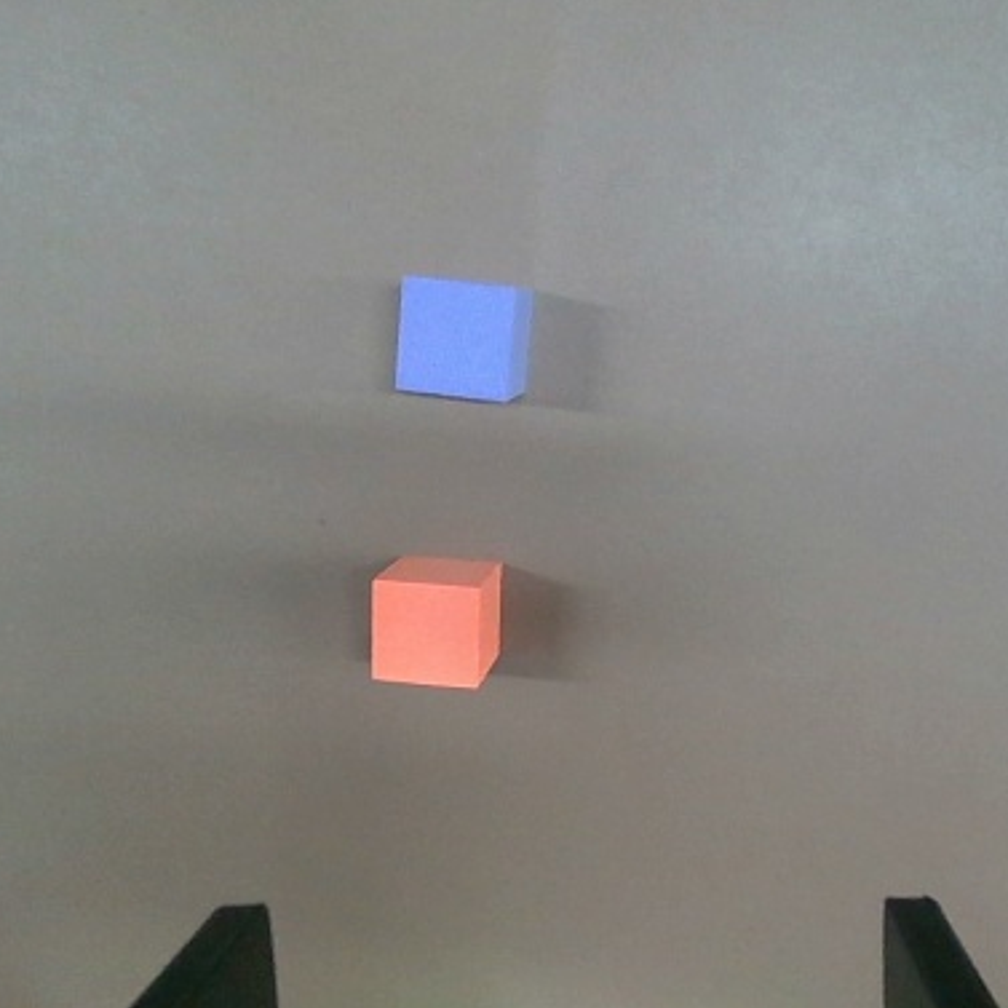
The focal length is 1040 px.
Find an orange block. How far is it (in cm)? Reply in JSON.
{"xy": [437, 605], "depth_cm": 58.5}
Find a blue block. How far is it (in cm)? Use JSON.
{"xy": [461, 330], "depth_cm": 54.7}
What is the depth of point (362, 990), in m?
0.720
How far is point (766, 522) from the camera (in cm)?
61.8
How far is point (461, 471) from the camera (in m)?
0.626
